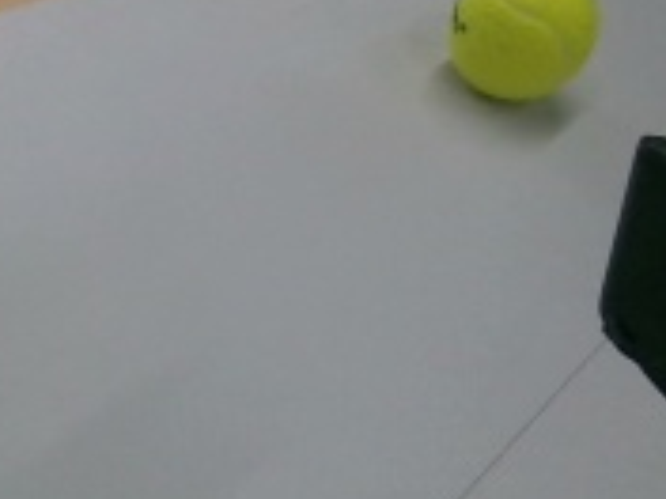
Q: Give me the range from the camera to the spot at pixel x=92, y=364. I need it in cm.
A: roughly 25.4 centimetres
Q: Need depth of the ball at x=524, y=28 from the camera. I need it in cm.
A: roughly 37.9 centimetres
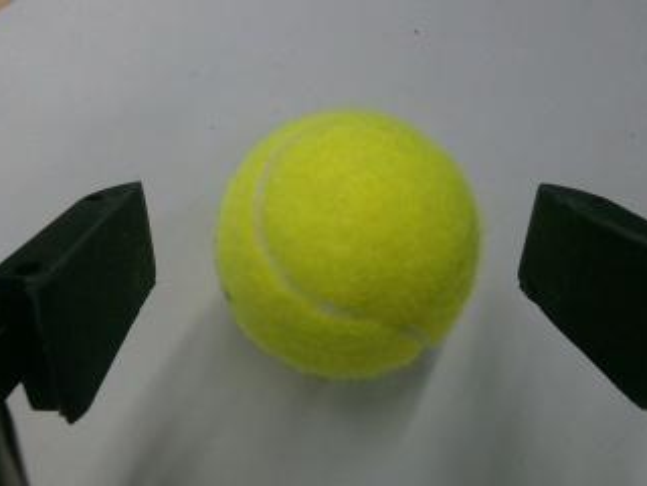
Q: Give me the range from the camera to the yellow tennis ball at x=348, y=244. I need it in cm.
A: roughly 8.6 centimetres
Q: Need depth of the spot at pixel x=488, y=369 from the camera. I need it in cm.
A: roughly 13.9 centimetres
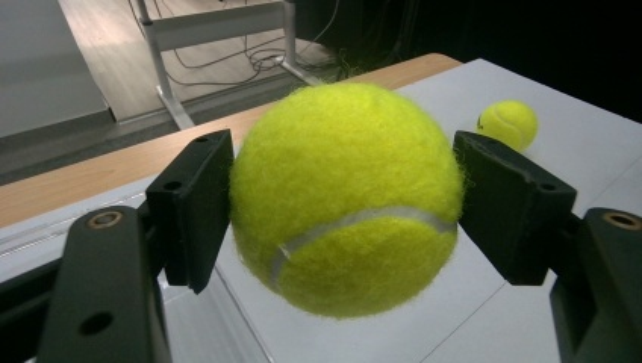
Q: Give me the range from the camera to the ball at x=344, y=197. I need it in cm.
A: roughly 7.8 centimetres
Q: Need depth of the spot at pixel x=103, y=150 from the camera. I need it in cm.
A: roughly 144.4 centimetres
